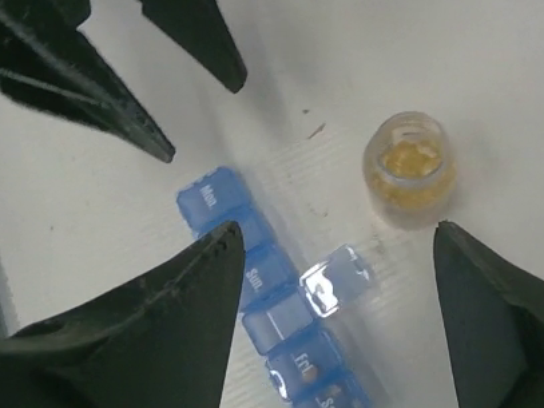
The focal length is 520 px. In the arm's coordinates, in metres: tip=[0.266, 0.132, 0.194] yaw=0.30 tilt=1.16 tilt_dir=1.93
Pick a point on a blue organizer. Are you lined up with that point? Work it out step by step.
Blue organizer: pixel (284, 308)
Going straight down, the gripper lands at: (375, 279)
Offset right in the image ≈ -0.053 m
Offset up in the image ≈ -0.018 m
Image right, in the arm's axes = (cos(yaw), sin(yaw)) = (cos(0.30), sin(0.30)) = (0.955, 0.296)
Image up, in the arm's axes = (-sin(yaw), cos(yaw)) = (-0.296, 0.955)
Move = offset right × image right + offset up × image up = -0.053 × (0.955, 0.296) + (-0.018) × (-0.296, 0.955) = (-0.045, -0.033) m
New position = tip + move = (0.266, 0.132) + (-0.045, -0.033) = (0.221, 0.099) m
Distance to move = √((-0.045)² + (-0.033)²) = 0.056 m
Lined up (within 0.02 m)? 0.056 ≥ 0.02, so no
